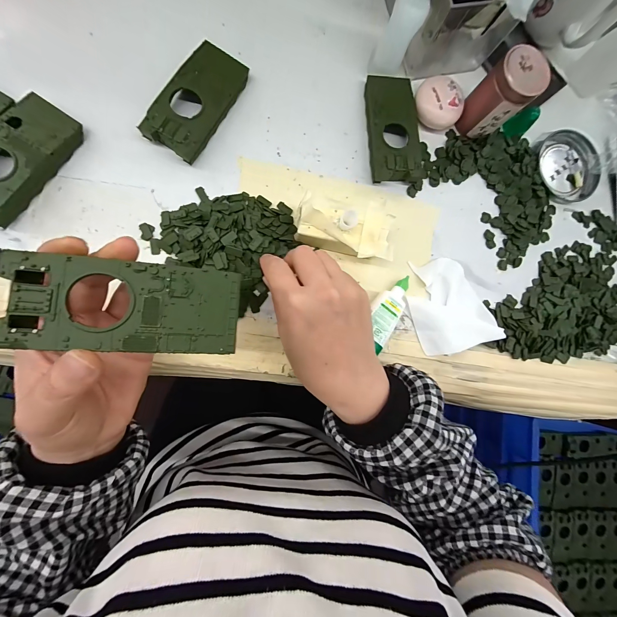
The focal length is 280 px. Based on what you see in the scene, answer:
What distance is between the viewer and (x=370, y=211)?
24.3 cm

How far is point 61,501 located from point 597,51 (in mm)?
629

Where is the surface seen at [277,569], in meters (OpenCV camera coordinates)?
(-0.018, 0.154, 0.164)

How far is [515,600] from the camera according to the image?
7.36 inches

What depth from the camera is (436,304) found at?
281 mm

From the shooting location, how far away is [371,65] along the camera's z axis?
0.28 m

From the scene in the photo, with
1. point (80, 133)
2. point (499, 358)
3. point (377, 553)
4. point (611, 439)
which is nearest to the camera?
point (377, 553)

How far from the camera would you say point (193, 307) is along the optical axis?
0.15 m

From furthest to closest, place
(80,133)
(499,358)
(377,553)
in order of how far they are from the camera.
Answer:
(499,358) > (80,133) > (377,553)

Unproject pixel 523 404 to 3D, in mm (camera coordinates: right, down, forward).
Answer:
(228, 102, 295)

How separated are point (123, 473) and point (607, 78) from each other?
0.61 m

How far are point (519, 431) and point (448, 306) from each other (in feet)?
1.51

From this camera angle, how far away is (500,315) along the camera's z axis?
0.950 feet

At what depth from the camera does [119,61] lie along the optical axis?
25.2 centimetres

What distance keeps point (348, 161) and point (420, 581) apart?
0.33m

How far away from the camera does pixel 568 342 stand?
0.30 m

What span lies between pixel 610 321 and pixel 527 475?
39.5 cm

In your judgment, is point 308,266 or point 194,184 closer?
point 308,266

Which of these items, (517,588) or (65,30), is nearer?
(517,588)

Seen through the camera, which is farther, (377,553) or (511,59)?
(511,59)

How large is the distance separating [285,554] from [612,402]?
1.234 feet

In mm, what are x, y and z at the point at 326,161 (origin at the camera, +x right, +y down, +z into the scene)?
(18, -145, 274)

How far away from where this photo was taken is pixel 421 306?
28.1 centimetres
